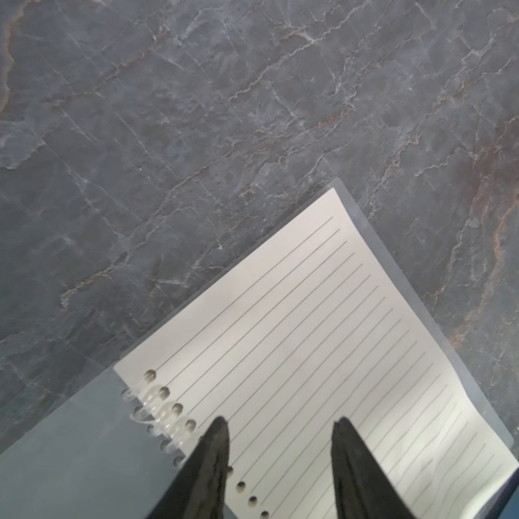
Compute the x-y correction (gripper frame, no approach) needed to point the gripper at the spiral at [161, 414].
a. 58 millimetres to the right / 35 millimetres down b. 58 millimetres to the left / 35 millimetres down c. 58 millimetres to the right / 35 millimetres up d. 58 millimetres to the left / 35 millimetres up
b
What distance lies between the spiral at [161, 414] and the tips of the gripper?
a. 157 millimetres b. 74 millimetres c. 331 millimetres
b
